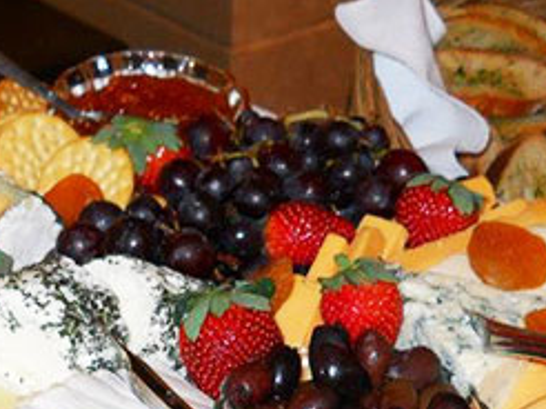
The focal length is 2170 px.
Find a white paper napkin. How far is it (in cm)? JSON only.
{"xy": [413, 72], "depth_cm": 111.3}
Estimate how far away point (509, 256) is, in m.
0.95
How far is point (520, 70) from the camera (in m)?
1.16
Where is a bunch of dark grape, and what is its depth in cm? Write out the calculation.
Pixel: (245, 190)
Edge pixels: (58, 247), (413, 154)
Apparent size = √((413 - 58)² + (247 - 154)²) = 367 px
True size ≈ 16.9 cm
Distance = focal length · true size / apparent size = 2170 · 16.9 / 367 = 99.9 cm
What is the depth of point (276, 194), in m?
1.00
